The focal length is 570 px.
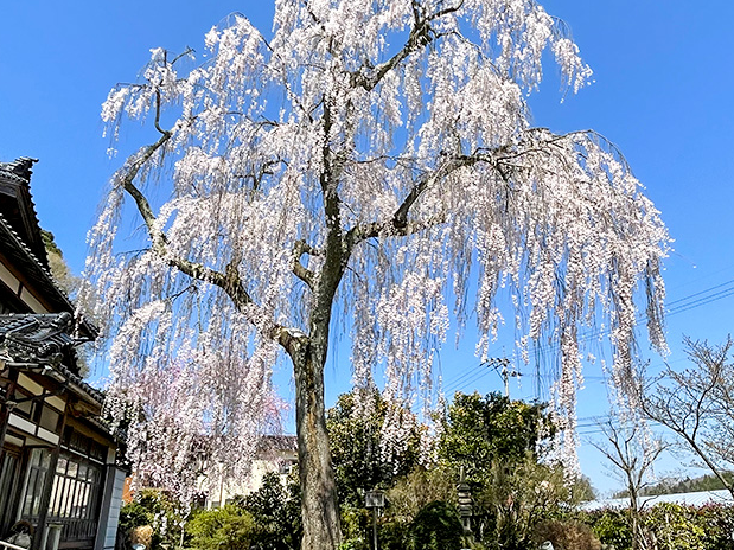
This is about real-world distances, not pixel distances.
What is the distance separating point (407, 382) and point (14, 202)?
760cm

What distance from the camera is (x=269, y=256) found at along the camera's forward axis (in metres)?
7.33

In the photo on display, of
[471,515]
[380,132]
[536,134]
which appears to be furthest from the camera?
[471,515]

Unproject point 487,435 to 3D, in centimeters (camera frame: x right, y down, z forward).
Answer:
(303, 399, 1419)

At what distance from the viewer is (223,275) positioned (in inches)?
313

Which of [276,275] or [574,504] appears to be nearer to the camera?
[276,275]

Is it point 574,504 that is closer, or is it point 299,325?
point 299,325

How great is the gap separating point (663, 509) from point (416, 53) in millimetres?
11702

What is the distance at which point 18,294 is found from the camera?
1013 cm

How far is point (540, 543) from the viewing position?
12.5 m

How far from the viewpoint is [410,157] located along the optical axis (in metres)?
7.99

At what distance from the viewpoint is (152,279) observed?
8774 millimetres

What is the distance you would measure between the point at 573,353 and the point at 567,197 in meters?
1.87

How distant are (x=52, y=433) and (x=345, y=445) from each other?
681 centimetres

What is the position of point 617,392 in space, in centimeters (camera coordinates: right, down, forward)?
(249, 117, 558)

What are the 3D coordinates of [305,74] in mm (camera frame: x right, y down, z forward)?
(-886, -2916, 8189)

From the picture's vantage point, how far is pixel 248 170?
26.5 feet

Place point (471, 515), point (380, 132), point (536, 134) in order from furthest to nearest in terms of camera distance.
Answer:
point (471, 515) → point (380, 132) → point (536, 134)

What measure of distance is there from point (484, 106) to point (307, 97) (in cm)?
253

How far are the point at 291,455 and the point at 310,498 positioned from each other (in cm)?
1617

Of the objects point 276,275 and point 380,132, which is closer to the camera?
point 276,275

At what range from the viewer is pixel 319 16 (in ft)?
27.9

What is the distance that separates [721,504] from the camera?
1511 centimetres
